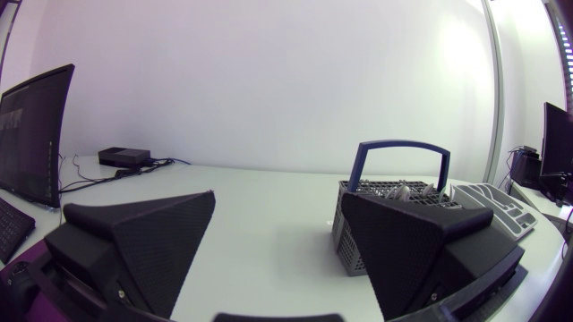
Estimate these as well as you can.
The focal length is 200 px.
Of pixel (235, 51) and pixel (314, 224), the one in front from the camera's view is pixel (314, 224).
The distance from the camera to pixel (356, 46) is 28.2 inches.
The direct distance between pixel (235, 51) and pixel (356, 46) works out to 19.4 inches.
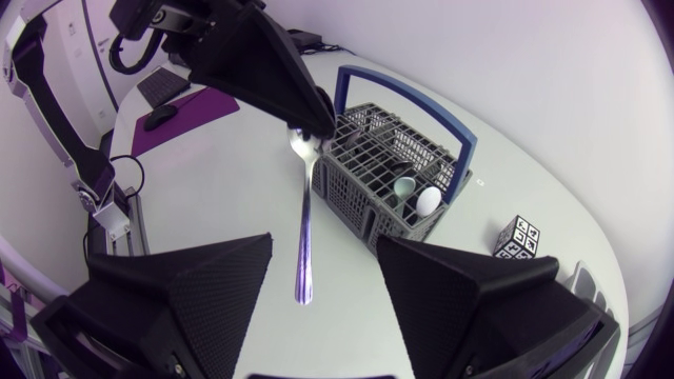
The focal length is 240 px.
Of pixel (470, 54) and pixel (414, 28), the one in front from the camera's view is pixel (470, 54).
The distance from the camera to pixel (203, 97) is 26.7 inches.
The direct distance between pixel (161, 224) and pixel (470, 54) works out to 34.4 inches.
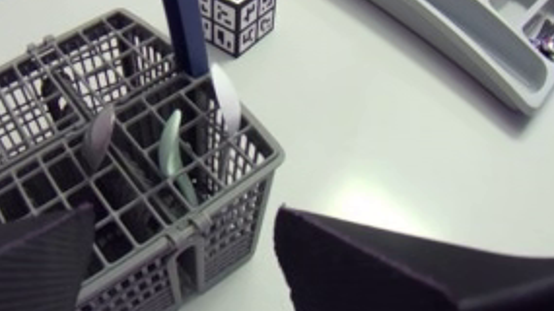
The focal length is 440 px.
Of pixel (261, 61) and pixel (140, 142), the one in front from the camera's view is pixel (140, 142).
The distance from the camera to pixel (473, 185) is 13.9 inches.
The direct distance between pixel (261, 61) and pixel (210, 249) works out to 9.0 inches.
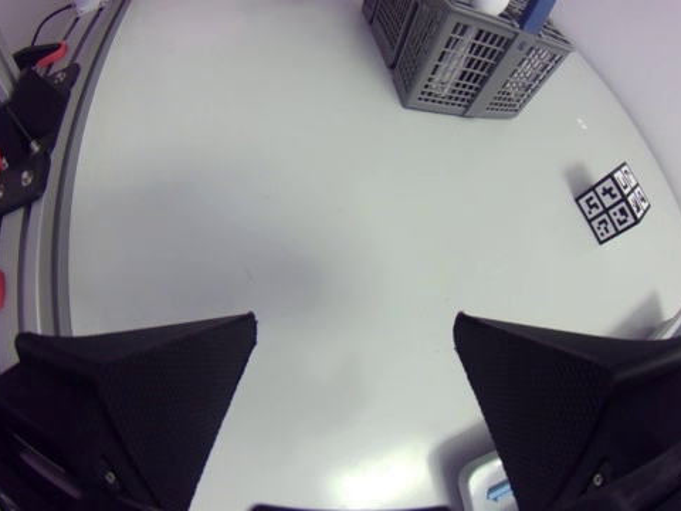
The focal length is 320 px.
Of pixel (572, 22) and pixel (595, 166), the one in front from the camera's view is pixel (595, 166).
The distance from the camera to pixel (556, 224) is 10.4 inches.
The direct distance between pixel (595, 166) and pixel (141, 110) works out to 20.7 inches.
